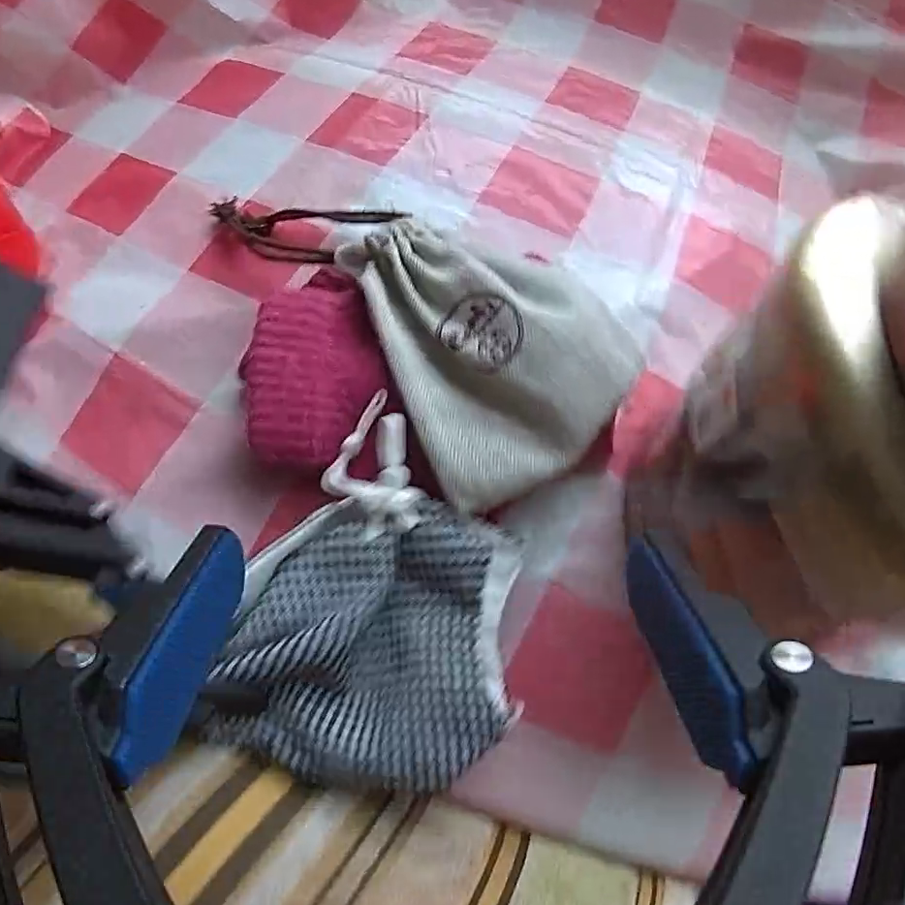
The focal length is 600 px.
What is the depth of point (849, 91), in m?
0.343
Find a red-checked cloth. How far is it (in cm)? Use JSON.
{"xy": [428, 13], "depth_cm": 41.1}
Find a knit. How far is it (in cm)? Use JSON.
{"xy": [312, 381], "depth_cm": 22.9}
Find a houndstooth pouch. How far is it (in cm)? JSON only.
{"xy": [370, 662], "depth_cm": 19.2}
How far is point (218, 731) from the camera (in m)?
0.174
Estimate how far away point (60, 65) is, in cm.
33.1
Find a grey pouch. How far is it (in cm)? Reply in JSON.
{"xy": [496, 371], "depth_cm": 22.7}
